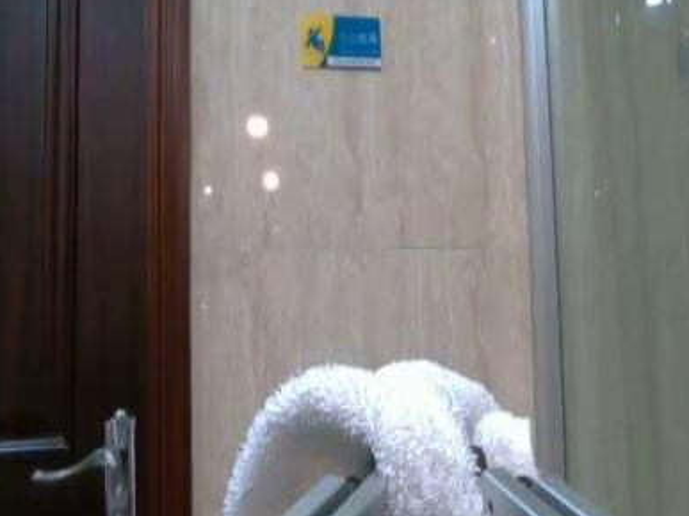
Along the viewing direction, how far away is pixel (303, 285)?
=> 83.2 cm
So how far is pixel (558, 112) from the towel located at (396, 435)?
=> 76.6 cm
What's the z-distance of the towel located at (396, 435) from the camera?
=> 17.0 cm
